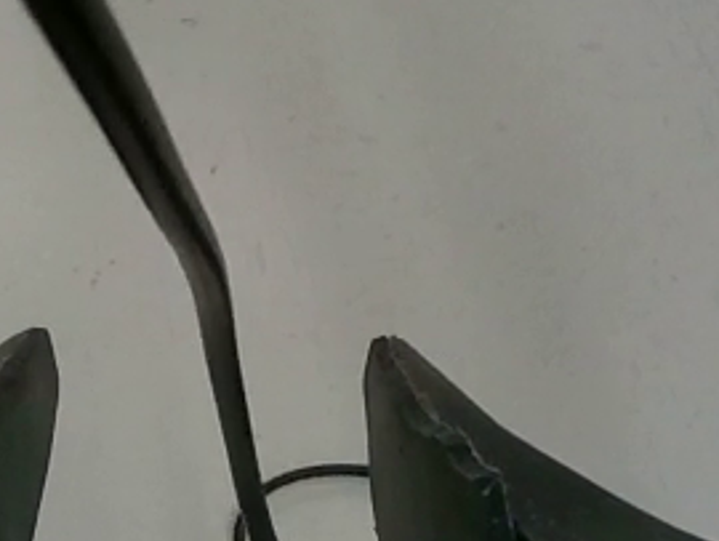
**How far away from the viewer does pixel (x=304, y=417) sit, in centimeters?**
32.2 centimeters

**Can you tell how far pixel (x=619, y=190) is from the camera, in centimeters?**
37.2 centimeters

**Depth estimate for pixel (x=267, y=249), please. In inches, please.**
13.7 inches

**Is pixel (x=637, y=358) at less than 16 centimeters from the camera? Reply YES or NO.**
NO

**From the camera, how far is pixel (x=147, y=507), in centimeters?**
30.3 centimeters

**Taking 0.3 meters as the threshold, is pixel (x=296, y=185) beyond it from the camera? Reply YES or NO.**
YES

